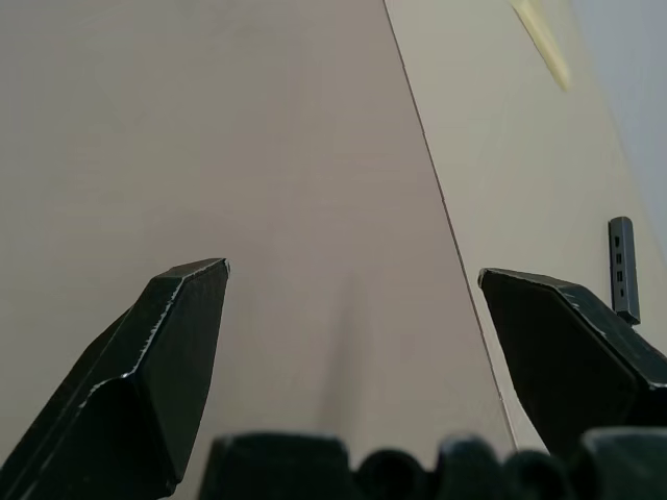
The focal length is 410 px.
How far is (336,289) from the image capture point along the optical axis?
19.1 centimetres

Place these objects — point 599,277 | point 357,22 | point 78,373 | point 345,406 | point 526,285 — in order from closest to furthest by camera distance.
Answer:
point 78,373
point 526,285
point 345,406
point 357,22
point 599,277

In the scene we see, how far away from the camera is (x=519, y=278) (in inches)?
3.27

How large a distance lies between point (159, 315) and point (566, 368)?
0.067 meters

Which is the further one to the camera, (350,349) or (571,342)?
(350,349)

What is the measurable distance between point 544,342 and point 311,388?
11.2 cm

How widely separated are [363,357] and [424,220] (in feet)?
0.314

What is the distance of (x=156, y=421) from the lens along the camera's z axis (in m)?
0.060

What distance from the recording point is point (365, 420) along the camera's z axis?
18.1 centimetres

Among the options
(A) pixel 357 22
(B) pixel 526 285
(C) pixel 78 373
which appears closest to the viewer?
(C) pixel 78 373

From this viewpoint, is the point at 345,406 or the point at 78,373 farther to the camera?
the point at 345,406

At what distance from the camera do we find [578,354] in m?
0.065

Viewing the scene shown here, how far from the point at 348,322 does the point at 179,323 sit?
0.421 feet

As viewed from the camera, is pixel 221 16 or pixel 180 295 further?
pixel 221 16

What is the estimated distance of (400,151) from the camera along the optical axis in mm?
250

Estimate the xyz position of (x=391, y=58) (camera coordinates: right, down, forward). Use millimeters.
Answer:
(44, -128, 275)

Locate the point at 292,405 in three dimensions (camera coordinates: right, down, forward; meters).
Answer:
(-0.013, 0.061, 0.159)

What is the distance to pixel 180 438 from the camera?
67 mm

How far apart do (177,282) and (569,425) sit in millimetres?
71

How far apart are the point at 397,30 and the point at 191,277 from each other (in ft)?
0.906

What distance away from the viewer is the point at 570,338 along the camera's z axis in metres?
0.067

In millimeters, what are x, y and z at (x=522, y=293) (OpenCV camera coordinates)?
(39, 9, 81)

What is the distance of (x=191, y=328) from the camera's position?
74 millimetres
